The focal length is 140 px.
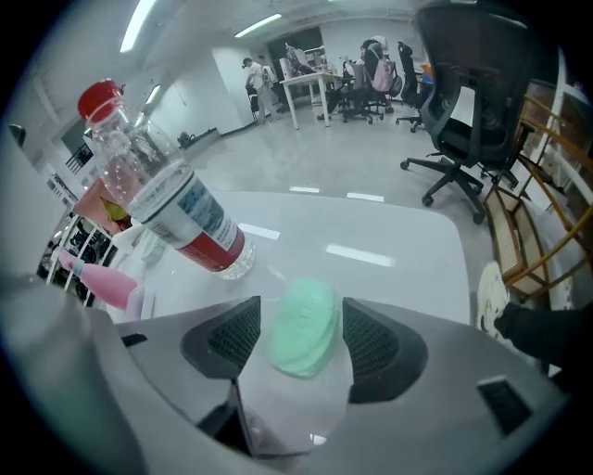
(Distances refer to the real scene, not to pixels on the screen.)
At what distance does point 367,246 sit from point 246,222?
0.637 ft

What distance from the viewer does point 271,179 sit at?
112.9 centimetres

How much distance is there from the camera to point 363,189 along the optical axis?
2.699 feet

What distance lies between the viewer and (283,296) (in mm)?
149

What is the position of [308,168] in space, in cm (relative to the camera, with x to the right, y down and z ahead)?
(7.5, -54.1, 110.8)

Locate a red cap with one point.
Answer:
(99, 98)

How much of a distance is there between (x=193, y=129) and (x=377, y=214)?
5.986m

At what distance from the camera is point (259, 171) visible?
128.6 cm

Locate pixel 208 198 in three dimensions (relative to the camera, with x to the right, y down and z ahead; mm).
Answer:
(-82, -32, 112)

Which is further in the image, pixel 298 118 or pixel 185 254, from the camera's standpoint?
pixel 298 118

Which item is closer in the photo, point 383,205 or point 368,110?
point 383,205

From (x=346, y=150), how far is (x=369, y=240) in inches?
52.41

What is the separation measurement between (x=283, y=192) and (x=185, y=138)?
200.42 inches

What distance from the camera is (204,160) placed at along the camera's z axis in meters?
2.303

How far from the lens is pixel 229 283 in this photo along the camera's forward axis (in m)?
0.173

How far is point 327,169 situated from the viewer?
1038 mm

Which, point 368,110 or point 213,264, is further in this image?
point 368,110

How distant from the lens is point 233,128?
3.187 m
